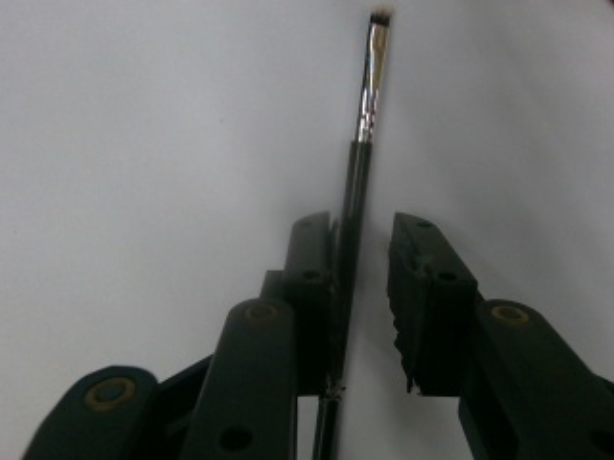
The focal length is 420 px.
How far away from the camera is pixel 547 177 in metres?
0.114

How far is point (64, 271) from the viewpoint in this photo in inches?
4.74

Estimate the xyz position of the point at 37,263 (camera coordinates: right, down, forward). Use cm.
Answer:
(-7.7, 1.0, 12.0)

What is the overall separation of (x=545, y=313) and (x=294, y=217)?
7.8 centimetres

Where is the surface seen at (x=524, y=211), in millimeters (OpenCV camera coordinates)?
(62, -5, 115)

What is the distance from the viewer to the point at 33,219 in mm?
119

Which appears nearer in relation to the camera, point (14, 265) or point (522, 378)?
point (522, 378)

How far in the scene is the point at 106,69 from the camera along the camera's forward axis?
11.4cm

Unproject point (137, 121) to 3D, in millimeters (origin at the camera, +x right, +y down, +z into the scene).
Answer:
(-46, -30, 115)

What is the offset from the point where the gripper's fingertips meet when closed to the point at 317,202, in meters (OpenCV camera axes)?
(-0.009, -0.014, 0.004)

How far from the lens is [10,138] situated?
0.381ft

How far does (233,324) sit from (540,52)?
0.107 metres

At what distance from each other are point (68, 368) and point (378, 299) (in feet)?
0.305

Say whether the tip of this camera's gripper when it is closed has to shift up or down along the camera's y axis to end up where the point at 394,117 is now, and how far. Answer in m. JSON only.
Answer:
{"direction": "up", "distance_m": 0.037}

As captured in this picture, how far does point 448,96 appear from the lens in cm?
11.2

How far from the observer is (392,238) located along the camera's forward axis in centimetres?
11.0

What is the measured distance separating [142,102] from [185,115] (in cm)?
1.2

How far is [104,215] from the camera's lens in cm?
11.8

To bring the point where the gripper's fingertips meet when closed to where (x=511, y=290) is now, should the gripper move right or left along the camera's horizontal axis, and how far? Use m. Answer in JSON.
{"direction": "right", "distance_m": 0.047}

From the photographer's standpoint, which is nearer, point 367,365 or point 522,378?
point 522,378

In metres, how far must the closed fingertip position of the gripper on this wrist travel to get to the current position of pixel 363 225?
0.009

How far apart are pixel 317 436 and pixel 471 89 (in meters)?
0.109

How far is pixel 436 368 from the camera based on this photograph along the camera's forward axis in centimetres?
7.5

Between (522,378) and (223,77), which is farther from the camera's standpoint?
(223,77)
